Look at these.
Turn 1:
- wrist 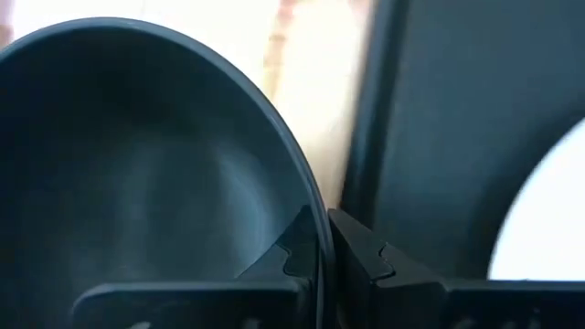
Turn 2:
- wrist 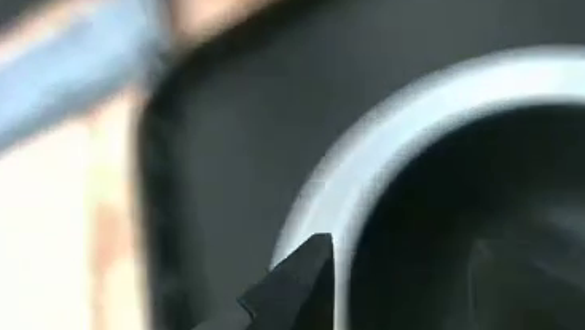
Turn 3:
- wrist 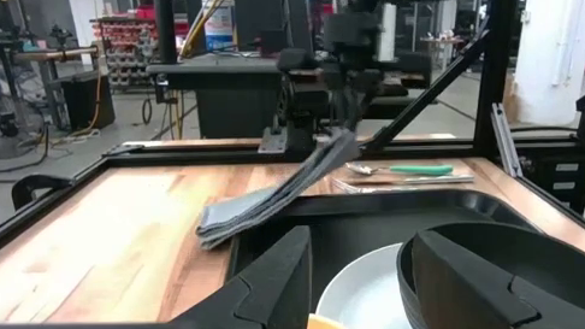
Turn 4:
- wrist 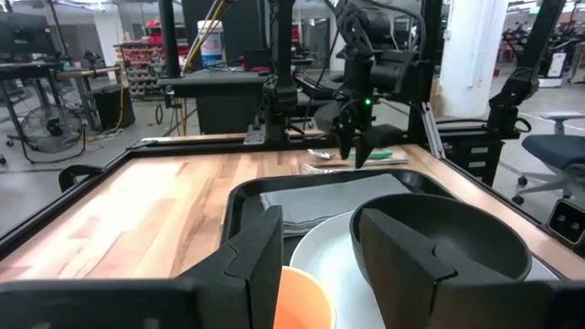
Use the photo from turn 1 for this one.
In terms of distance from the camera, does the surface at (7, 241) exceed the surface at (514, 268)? No
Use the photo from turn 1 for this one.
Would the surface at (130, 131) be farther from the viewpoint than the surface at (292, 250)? Yes
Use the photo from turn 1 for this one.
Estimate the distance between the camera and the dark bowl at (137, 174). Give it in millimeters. ~140 mm
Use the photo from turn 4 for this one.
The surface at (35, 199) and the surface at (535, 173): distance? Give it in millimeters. ~4108 mm
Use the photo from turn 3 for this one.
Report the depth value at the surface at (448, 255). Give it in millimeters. ~82 mm
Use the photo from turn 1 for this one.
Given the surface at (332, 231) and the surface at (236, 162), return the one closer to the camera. The surface at (332, 231)
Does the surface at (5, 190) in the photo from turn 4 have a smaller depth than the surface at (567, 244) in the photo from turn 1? No
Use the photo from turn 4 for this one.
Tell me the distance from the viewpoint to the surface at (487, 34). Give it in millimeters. ~3435 mm
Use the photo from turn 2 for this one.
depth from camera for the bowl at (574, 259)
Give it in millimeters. ~246 mm
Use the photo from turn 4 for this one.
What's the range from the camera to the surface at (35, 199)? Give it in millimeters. ~2460 mm
